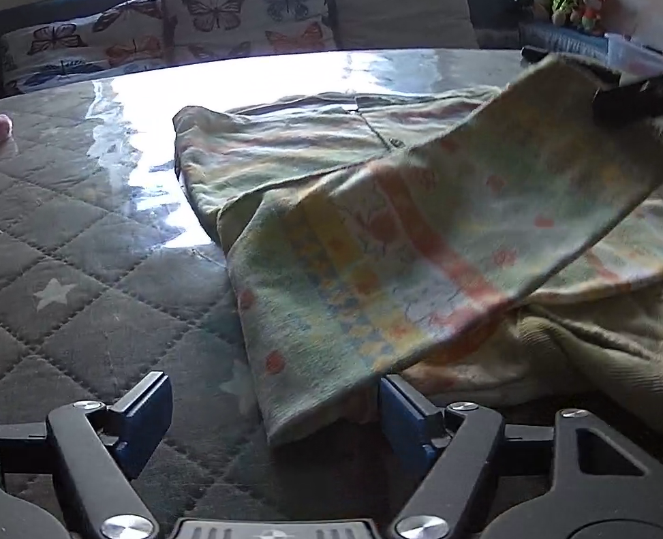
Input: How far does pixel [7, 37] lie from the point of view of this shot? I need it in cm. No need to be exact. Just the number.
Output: 142
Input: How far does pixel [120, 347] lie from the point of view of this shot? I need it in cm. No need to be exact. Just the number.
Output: 21
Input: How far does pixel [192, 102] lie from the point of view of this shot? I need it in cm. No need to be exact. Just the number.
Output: 48
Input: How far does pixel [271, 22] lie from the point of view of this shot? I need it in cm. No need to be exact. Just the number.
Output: 168
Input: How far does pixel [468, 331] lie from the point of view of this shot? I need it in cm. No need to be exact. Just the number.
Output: 18
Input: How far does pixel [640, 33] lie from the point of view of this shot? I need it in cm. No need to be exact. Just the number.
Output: 164
